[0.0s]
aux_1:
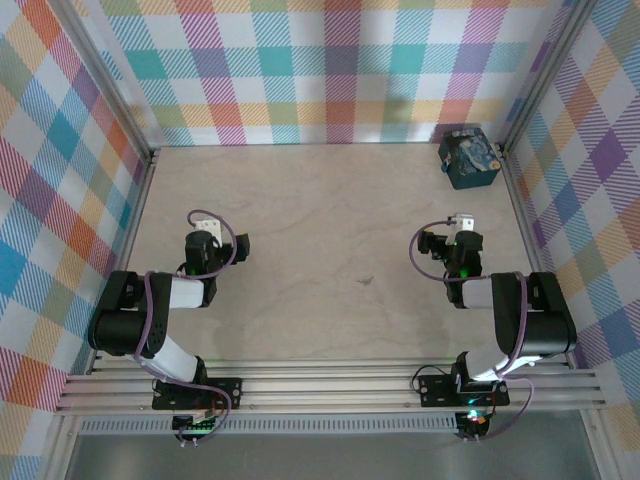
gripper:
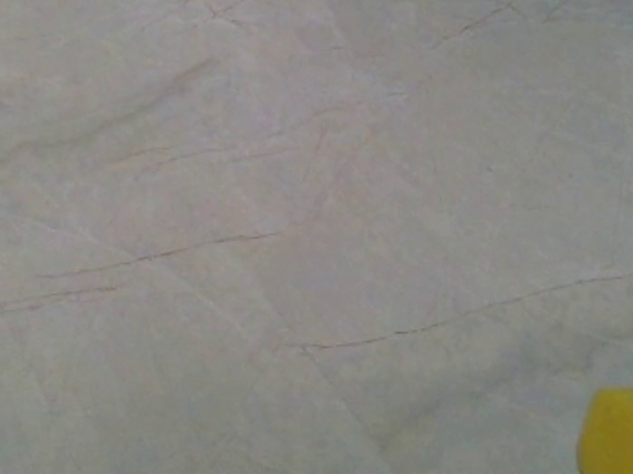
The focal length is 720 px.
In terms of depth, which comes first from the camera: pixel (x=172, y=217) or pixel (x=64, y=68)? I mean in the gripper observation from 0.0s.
pixel (x=172, y=217)
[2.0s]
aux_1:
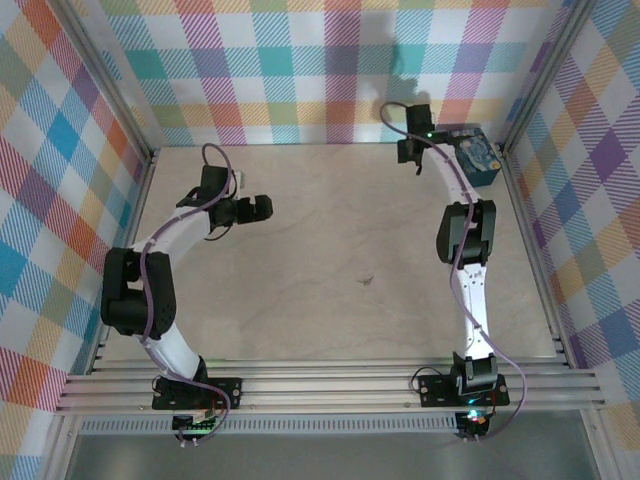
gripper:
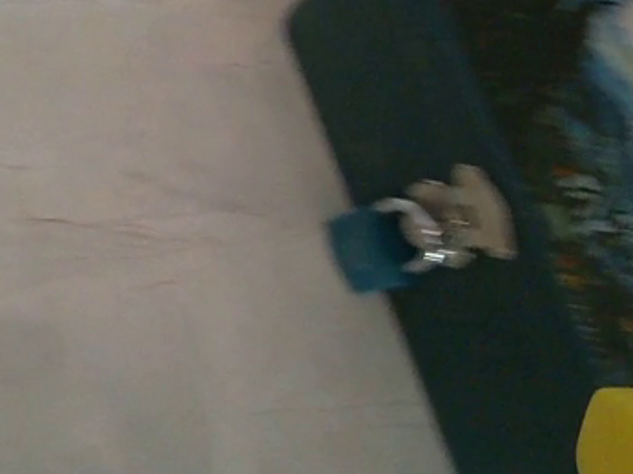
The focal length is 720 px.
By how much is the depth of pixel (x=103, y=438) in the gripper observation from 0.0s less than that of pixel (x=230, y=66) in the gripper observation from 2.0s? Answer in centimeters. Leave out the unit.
6.4
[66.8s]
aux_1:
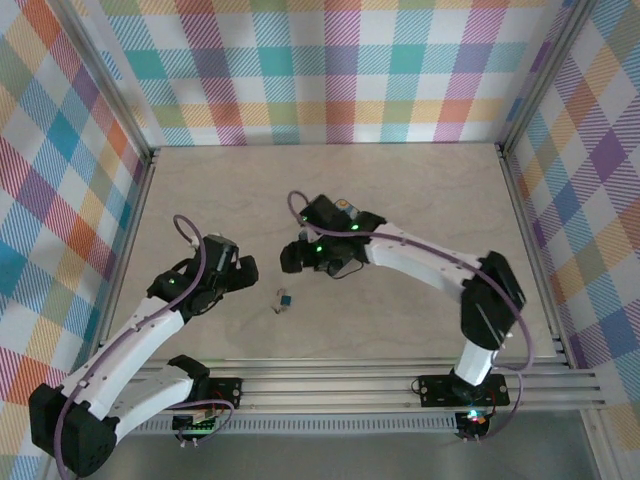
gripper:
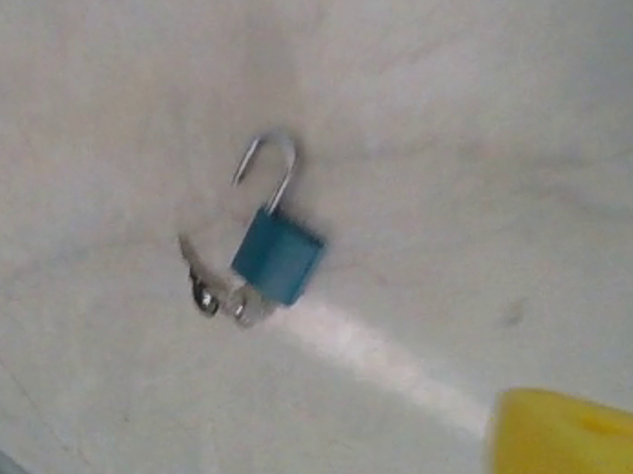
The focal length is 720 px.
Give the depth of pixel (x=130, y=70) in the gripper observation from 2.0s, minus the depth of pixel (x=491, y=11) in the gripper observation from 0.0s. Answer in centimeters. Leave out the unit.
-3.5
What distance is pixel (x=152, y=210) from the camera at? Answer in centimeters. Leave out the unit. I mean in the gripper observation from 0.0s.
19.4
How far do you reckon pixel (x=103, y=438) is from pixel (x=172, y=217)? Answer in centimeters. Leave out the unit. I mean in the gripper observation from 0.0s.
6.1
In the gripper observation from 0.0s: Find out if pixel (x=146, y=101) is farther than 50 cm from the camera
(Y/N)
N
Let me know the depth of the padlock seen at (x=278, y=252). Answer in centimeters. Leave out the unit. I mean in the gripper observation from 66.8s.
23.3
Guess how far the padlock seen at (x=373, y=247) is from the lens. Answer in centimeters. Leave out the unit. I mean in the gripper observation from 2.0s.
21.2
